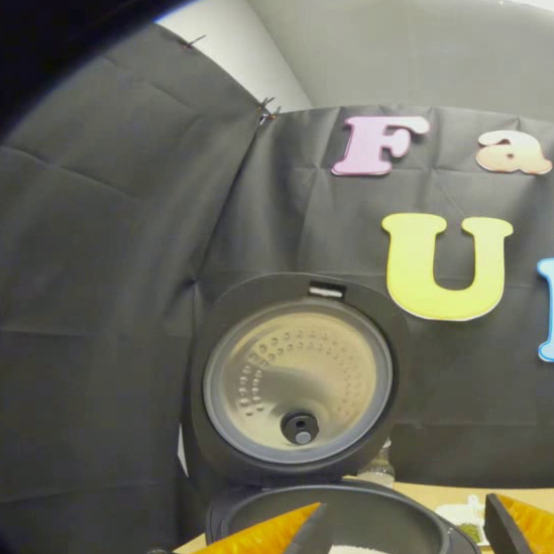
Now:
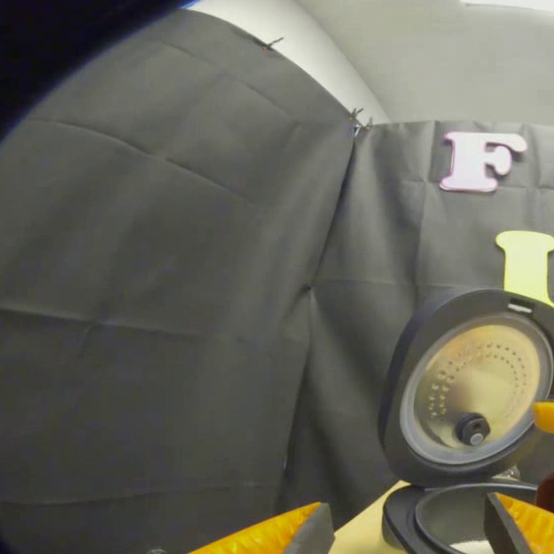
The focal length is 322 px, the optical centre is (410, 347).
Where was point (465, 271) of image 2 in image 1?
[347, 257]
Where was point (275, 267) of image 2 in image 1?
[158, 263]
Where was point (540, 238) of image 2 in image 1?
[430, 220]
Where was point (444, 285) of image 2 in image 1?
[324, 272]
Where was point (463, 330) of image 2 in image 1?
[262, 318]
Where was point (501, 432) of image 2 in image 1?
[337, 430]
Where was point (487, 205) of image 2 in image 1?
[378, 188]
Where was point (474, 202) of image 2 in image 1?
[364, 185]
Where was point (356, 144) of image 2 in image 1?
[258, 134]
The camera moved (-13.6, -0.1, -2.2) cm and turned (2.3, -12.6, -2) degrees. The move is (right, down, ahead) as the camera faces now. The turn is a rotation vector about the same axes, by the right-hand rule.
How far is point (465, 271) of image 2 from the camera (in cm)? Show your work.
Match in image 1: (347, 257)
Lens distortion: too large to triangulate
Depth by eye: about 89.9 cm
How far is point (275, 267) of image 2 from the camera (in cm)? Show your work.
Match in image 1: (158, 263)
Lens distortion: too large to triangulate
Depth by eye: about 77.0 cm
